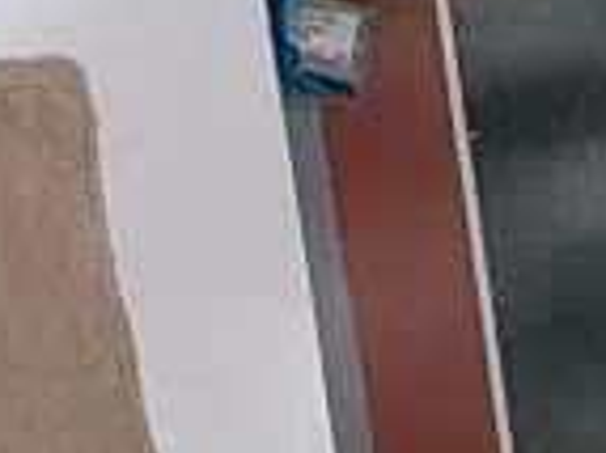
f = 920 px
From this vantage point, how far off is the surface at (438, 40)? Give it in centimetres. 301.0 centimetres
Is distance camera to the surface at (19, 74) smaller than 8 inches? nope
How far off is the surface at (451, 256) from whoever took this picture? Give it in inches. 116.1 inches
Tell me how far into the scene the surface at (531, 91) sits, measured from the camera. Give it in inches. 149.8 inches
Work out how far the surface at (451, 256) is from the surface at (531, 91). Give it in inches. 44.8 inches
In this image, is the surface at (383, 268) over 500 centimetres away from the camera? nope
